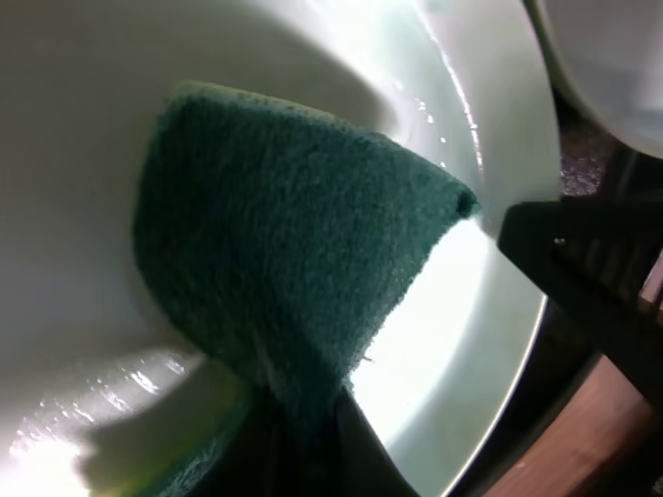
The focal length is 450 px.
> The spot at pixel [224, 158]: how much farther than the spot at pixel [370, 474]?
33 mm
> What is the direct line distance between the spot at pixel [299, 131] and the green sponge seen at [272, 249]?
25 mm
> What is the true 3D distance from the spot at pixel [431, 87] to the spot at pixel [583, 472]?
257 mm
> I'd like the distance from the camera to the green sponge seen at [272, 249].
93 mm
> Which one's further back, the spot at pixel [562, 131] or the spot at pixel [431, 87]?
the spot at pixel [562, 131]
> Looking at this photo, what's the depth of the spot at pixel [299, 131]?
95 mm
